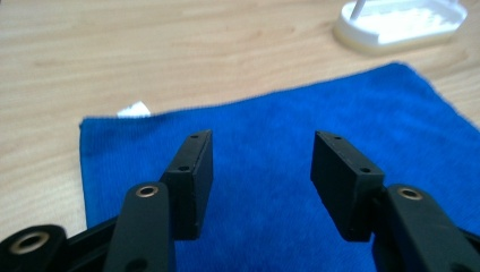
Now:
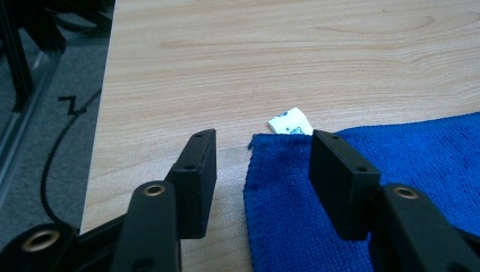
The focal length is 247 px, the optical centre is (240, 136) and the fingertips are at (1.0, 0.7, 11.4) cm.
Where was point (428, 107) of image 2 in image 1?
[241, 93]
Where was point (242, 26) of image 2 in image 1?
[110, 45]
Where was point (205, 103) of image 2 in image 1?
[69, 106]
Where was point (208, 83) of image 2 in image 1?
[74, 91]
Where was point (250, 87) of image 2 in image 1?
[109, 91]
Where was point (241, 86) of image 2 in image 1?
[102, 91]
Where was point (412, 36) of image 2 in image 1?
[243, 46]
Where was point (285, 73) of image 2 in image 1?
[140, 78]
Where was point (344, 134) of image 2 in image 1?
[171, 116]
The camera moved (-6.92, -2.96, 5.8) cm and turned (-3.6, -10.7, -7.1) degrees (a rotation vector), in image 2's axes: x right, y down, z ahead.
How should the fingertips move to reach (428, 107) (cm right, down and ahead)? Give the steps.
In image 1: (241, 93)
Lens distortion: small
Corrected for the turn = (241, 93) rotated by (3.6, 10.7, 7.1) degrees = (294, 79)
Shift in x = 294 − 428 = -134 px
Pixels from centre = 294 − 240 = 54 px
Depth = (focal length × move right − pixels from centre × move ahead) / shift = (247 × (-6.92) − 54 × 5.8) / (-134) = (-1709.24 − 313.2) / (-134) = -2022.44 / (-134) = 15.1 cm
Right of the camera ≈ 11.7 cm
Down from the camera ≈ -1.8 cm
From the fingertips = (right, down, depth) − fingertips = (11.7, -1.8, 15.1) − (1.0, 0.7, 11.4) = (10.7, -2.5, 3.7) cm
Is that point where the fingertips would close? no
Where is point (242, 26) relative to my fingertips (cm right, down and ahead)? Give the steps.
In image 1: (110, 45)
Lens distortion: small
Corrected for the turn = (110, 45) rotated by (3.6, 10.7, 7.1) degrees = (174, 22)
Shift in x = 174 − 242 = -68 px
Pixels from centre = 174 − 240 = -66 px
Depth = (focal length × move right − pixels from centre × move ahead) / shift = (247 × (-6.92) − (-66) × 5.8) / (-68) = (-1709.24 − (-382.8)) / (-68) = -1326.44 / (-68) = 19.5 cm
Right of the camera = (x − centre x) × depth / focal length = (242 − 240) × 19.5 / 247 = 0.2 cm
Down from the camera = (y − centre y) × depth / focal length = (26 − 136) × 19.5 / 247 = -8.7 cm
From the fingertips = (right, down, depth) − fingertips = (0.2, -8.7, 19.5) − (1.0, 0.7, 11.4) = (-0.8, -9.4, 8.1) cm
Is that point where the fingertips would close? no
